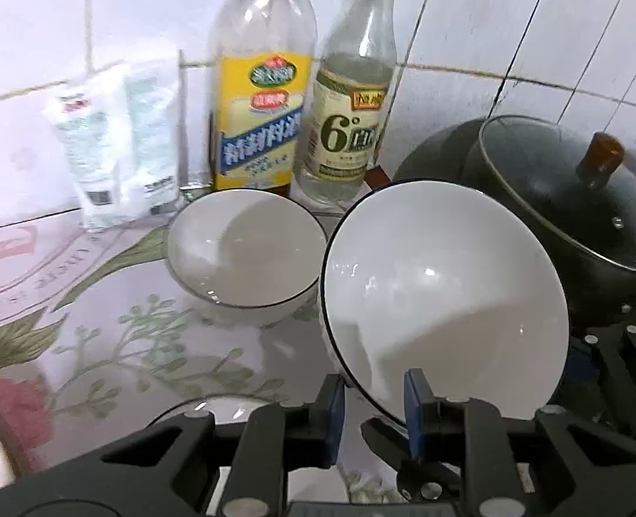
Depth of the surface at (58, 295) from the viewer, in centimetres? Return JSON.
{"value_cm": 31.8}
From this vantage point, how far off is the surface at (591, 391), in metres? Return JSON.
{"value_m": 0.170}
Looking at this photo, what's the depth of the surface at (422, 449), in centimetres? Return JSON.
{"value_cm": 9.6}
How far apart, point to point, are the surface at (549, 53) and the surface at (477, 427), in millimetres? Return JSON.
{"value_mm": 550}
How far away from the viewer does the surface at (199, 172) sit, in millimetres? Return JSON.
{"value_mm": 399}
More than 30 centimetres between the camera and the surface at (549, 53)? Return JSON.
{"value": true}
